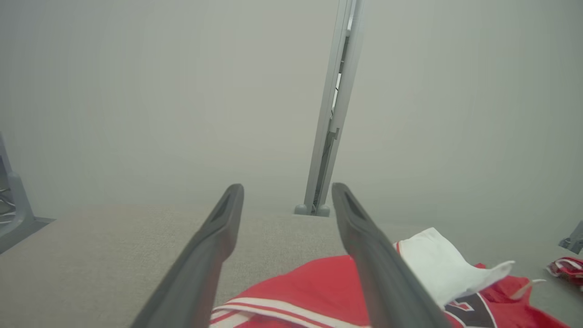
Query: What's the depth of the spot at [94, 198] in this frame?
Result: 72.2 centimeters, roughly.
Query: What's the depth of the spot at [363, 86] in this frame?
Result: 62.7 centimeters, roughly.
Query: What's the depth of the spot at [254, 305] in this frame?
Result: 21.1 centimeters, roughly.
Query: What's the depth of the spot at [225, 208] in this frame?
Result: 8.8 centimeters, roughly.
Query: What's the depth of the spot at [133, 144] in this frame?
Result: 66.1 centimeters, roughly.
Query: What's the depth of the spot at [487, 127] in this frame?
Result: 65.1 centimeters, roughly.
